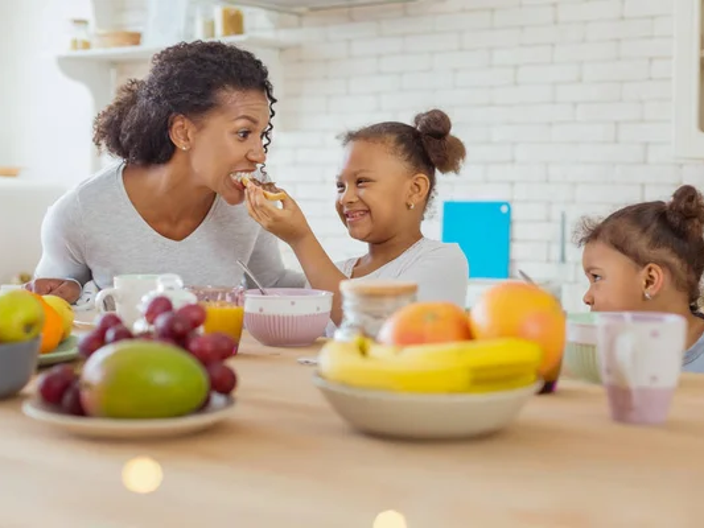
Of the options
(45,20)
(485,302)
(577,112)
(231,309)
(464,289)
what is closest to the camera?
(485,302)

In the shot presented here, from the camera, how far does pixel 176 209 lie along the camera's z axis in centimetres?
266

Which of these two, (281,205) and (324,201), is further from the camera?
(324,201)

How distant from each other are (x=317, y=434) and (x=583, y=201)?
287cm

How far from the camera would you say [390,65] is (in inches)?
162

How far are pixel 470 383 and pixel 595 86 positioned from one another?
2957mm

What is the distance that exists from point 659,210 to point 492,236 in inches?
62.2

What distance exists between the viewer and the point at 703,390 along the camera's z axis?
134 centimetres

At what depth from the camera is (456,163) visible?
2.66 meters

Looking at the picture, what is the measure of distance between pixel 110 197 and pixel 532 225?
181 cm

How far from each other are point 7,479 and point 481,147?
3.21m

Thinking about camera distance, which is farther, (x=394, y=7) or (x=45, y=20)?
(x=45, y=20)

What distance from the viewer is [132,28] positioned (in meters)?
4.88

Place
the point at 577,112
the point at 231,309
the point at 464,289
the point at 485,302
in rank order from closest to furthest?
1. the point at 485,302
2. the point at 231,309
3. the point at 464,289
4. the point at 577,112

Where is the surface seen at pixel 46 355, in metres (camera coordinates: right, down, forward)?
(-0.44, 0.13, 1.41)

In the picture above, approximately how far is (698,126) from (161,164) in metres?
1.76

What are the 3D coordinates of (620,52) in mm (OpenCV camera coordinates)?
(988, -782, 3652)

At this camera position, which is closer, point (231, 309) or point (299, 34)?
point (231, 309)

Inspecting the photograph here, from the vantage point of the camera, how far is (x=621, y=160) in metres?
3.67

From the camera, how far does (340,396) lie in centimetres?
99

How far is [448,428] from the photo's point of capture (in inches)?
38.3

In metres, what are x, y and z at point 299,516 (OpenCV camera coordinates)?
(-0.04, 0.20, 0.79)

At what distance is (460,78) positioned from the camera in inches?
156
